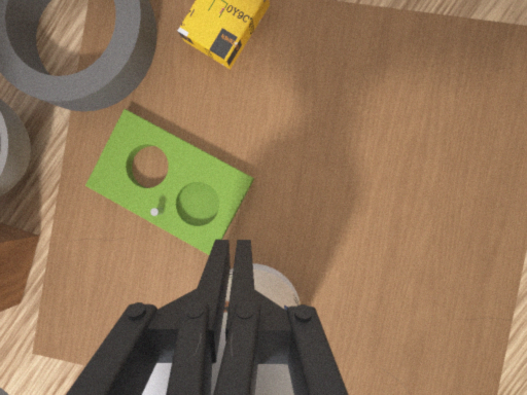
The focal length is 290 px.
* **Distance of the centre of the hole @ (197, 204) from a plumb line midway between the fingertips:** 4.4 centimetres
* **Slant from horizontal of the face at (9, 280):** 90°
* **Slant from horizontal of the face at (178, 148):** 0°
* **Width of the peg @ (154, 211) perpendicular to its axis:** 0.5 centimetres
